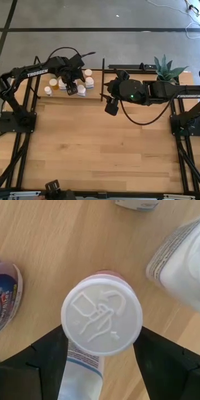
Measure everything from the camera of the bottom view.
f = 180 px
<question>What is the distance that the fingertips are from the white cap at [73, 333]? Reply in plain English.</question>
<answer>Distance from the fingertips to the white cap at [73, 333]: 3.1 cm.</answer>
